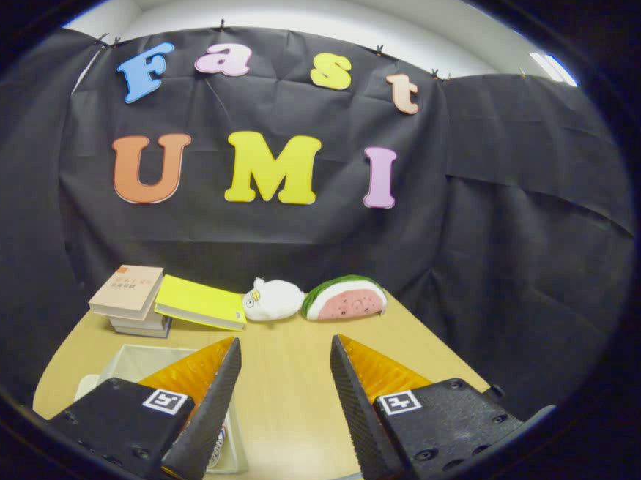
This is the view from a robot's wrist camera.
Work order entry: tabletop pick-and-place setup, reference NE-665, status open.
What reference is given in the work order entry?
The reference in the work order entry is NE-665.
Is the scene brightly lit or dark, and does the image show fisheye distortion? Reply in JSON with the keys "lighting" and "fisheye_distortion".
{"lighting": "brightly lit", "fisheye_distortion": true}
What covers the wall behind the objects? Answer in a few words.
Black fabric-like sheeting
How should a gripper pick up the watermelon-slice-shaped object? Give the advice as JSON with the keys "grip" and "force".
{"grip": "close the fingers on opposite sides near its middle", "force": "gentle, in case it is soft"}
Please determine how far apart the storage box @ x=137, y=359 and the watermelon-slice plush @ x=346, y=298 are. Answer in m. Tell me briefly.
Looks like 0.581 metres.
